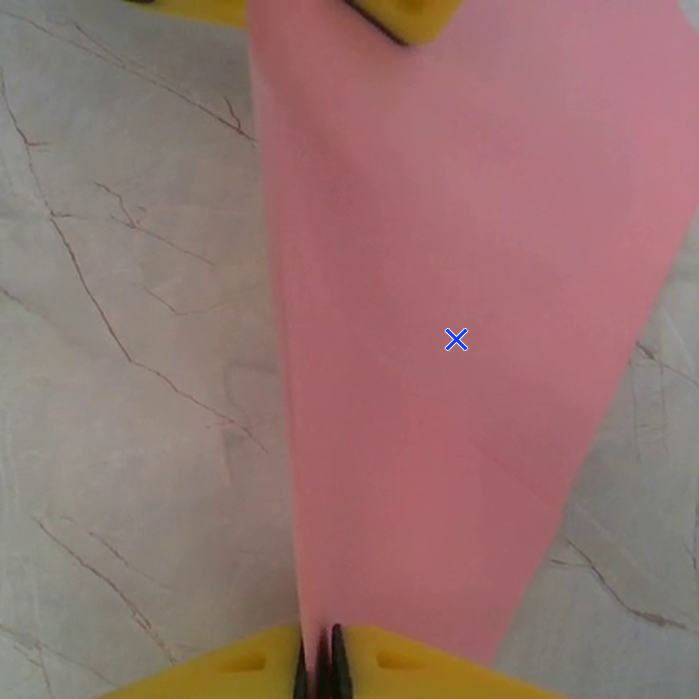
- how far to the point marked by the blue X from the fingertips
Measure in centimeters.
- 6.8 cm
